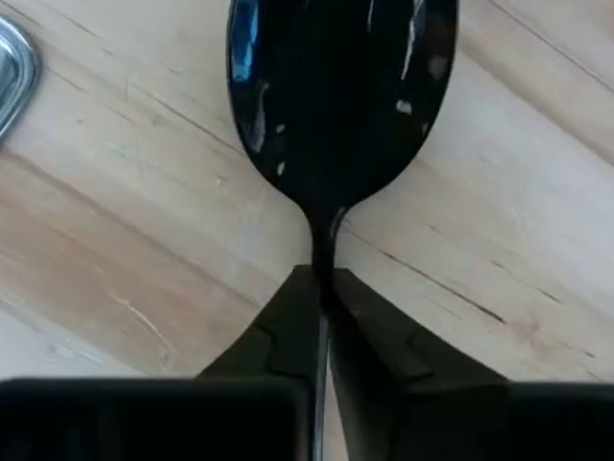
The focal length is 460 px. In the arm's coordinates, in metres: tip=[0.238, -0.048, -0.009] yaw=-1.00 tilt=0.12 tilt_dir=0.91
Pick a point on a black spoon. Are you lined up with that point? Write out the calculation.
Black spoon: pixel (341, 66)
Where the gripper would land: (325, 278)
Gap right in the image: about 0.001 m
Gap up in the image: about 0.049 m
Image right, in the arm's axes = (cos(yaw), sin(yaw)) = (cos(-1.00), sin(-1.00)) = (0.540, -0.841)
Image up, in the arm's axes = (-sin(yaw), cos(yaw)) = (0.841, 0.540)
Move = gap right * image right + gap up * image up = 0.001 * (0.540, -0.841) + 0.049 * (0.841, 0.540) = (0.042, 0.026) m
Target = tip + move = (0.238, -0.048) + (0.042, 0.026) = (0.280, -0.022) m
Distance to move = sqrt(0.042^2 + 0.026^2) = 0.049 m
Lined up (within 0.02 m)? 0.049 >= 0.02, so no
